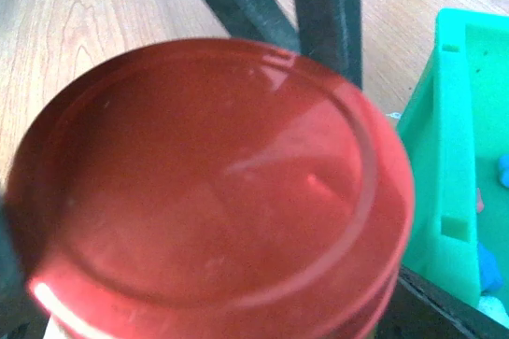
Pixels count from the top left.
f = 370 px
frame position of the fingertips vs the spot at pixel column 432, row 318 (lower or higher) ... higher
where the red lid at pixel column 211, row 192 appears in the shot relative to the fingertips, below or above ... above
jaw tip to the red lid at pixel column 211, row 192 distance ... 5 centimeters
